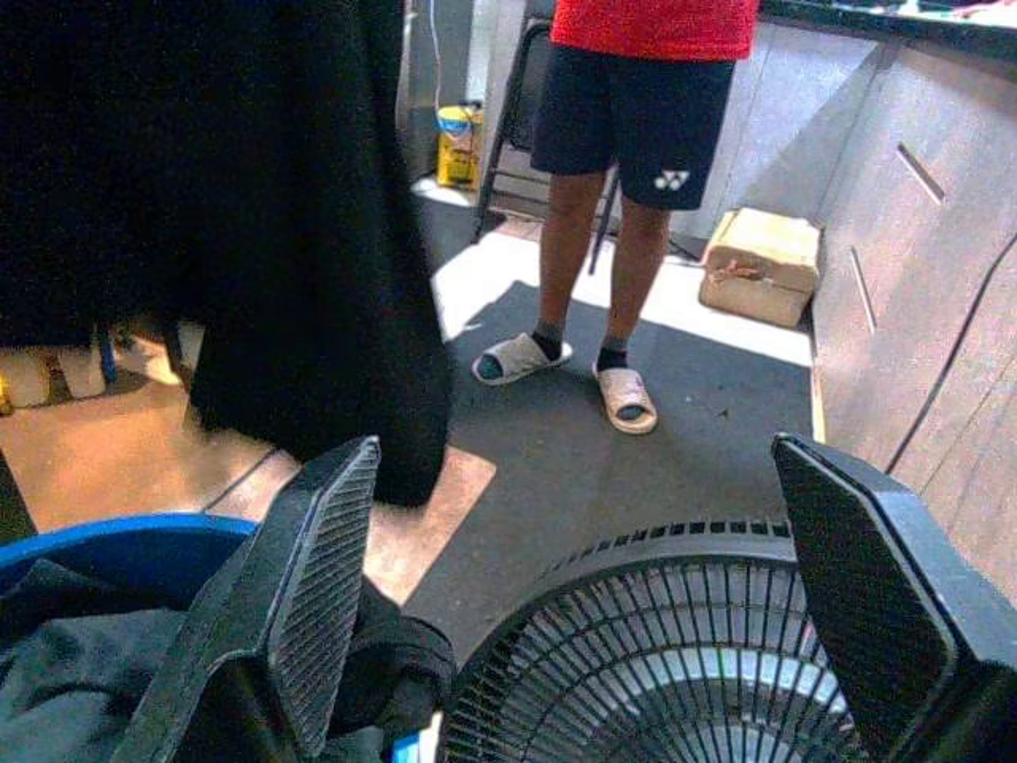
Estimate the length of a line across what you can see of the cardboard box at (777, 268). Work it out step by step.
Real span ≈ 27.3 cm
Endpoints: (706, 251), (817, 278)
Span in pixels = √((817 - 706)² + (278 - 251)²) = 114 px
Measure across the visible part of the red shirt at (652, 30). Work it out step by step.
Real span ≈ 31.2 cm
Endpoints: (553, 30), (752, 30)
Span in pixels = 752 - 553 = 199 px
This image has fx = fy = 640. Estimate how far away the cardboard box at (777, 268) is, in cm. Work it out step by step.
Distance from the camera = focal length · real span / span in pixels = 640 · 27.3 / 114 = 153.3 cm
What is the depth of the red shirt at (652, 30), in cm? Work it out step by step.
Distance from the camera = focal length · real span / span in pixels = 640 · 31.2 / 199 = 100.3 cm
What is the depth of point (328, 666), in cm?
8.6
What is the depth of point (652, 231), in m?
1.165
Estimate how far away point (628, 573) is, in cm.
29.0
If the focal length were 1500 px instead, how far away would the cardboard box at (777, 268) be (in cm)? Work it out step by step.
Distance from the camera = focal length · real span / span in pixels = 1500 · 27.3 / 114 = 359.2 cm
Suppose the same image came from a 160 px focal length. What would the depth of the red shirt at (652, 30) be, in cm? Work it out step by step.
Distance from the camera = focal length · real span / span in pixels = 160 · 31.2 / 199 = 25.1 cm
